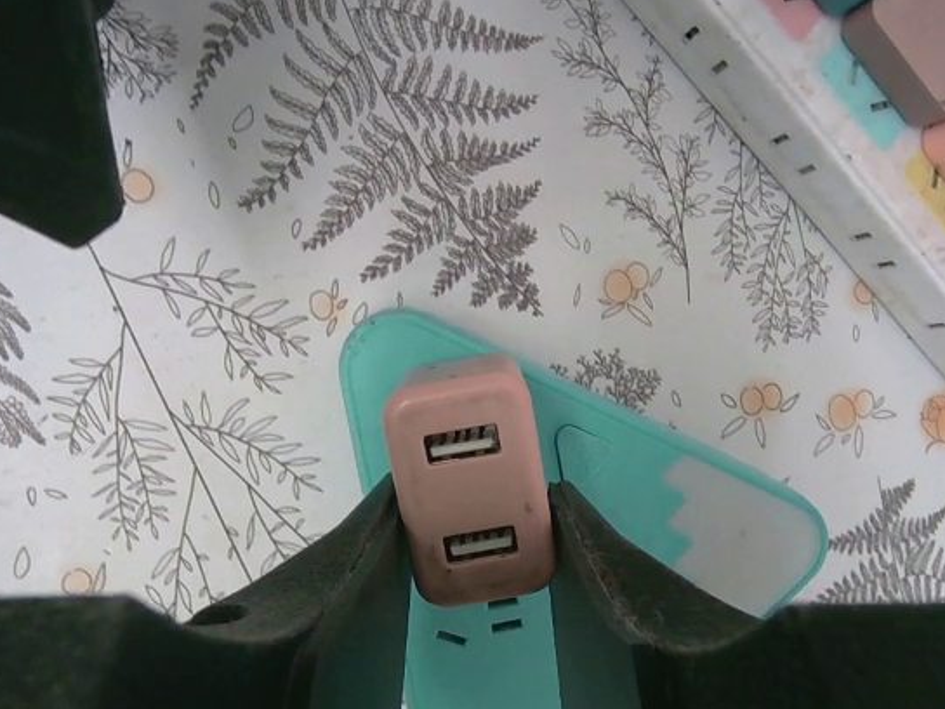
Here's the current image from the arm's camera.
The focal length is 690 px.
Operator: If I tell someone to run a cable straight from the camera to one object, which needs more cable, the pink plug or the white power strip?
Robot: the white power strip
Operator: If the two objects switched spots, which would shift right in the camera's view, the white power strip or the pink plug?
Robot: the pink plug
Operator: Shifting the pink plug which way, right or left in the camera view, would widen the horizontal gap between it and the white power strip?
Robot: left
Operator: If the camera's far clipping plane were pulled steadily inward, which of the white power strip or the pink plug would get clipped first?
Robot: the white power strip
Operator: If the gripper ignored the item closer to the image's top edge, which of the white power strip or the pink plug would it pick?
Robot: the pink plug
